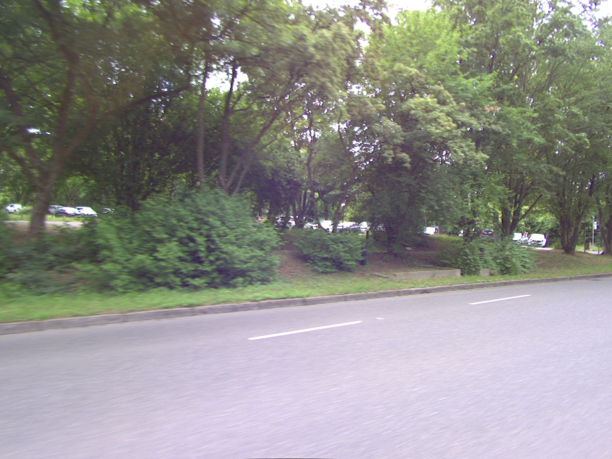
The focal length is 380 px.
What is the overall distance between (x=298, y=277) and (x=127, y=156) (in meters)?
8.90

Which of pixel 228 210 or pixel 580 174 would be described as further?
pixel 580 174

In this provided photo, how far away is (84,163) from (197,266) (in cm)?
912

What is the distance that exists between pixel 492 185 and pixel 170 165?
1326cm

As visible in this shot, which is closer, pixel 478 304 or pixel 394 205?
pixel 478 304

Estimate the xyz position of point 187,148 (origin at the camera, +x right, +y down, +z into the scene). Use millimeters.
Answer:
(-6013, -3899, 18836)

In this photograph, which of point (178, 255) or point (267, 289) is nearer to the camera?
point (267, 289)

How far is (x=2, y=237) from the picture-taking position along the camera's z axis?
883 centimetres

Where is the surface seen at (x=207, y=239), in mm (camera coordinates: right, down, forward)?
(-2528, 247, 9554)

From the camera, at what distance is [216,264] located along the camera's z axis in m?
9.54

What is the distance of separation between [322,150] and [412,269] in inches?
267

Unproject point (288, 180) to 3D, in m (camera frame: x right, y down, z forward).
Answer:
(-0.89, -2.39, 19.26)

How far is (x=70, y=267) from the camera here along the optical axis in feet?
30.9

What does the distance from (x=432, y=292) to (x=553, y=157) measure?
1785cm

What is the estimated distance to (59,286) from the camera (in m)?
8.21

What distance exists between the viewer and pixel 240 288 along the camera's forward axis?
29.8 ft

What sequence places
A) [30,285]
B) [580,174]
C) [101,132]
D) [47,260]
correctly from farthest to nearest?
1. [580,174]
2. [101,132]
3. [47,260]
4. [30,285]

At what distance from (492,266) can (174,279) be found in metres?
12.3

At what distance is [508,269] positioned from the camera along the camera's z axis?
15265 mm

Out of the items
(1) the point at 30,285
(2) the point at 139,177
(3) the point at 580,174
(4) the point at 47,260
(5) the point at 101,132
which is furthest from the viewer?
(3) the point at 580,174

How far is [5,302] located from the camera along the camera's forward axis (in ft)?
22.5

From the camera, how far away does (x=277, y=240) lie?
11.5 meters

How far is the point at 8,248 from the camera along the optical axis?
27.7 ft
